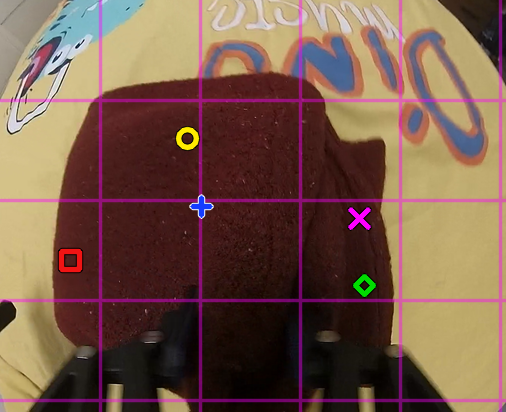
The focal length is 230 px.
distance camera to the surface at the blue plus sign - 11.7 cm
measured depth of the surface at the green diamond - 12.4 cm
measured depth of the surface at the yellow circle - 12.6 cm
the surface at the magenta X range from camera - 13.3 cm
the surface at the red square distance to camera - 13.0 cm
